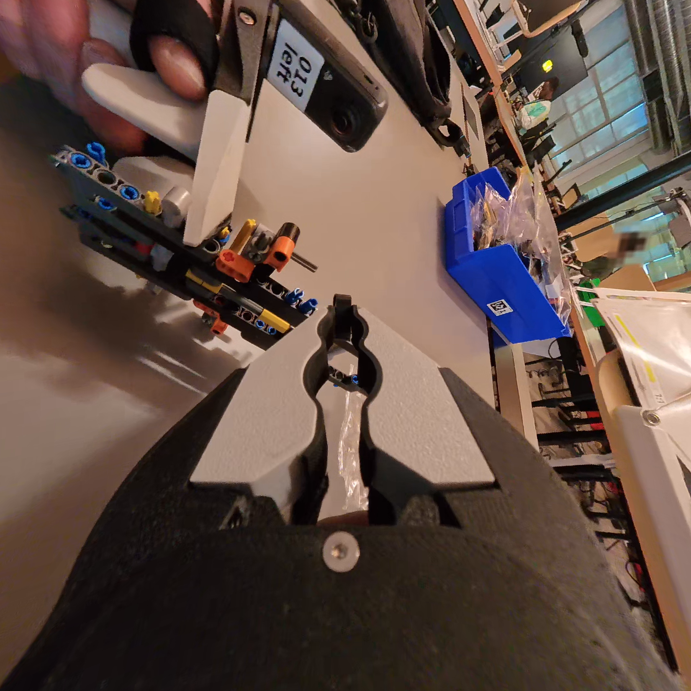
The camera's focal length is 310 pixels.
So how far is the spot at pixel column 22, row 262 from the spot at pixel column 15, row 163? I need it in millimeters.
54

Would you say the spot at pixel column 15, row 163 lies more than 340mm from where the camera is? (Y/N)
N

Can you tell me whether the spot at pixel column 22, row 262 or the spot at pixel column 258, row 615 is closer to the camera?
spot at pixel column 258, row 615

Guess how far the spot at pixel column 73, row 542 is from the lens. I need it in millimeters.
132

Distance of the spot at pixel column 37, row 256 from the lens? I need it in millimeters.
149

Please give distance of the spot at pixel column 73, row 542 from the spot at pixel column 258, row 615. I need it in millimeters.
143

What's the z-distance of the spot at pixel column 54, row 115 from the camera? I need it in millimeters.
171

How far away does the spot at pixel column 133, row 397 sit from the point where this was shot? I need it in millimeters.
161

